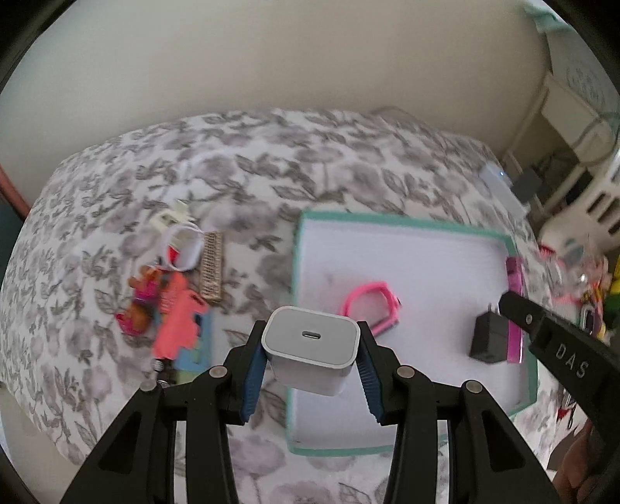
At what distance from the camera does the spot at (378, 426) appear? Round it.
About 18 centimetres.
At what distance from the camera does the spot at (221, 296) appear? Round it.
About 24 centimetres.
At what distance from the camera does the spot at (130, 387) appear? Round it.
About 19 centimetres.
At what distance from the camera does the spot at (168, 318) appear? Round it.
About 18 centimetres.
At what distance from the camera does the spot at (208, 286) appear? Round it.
About 23 centimetres.
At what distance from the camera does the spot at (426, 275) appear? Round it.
About 25 centimetres.
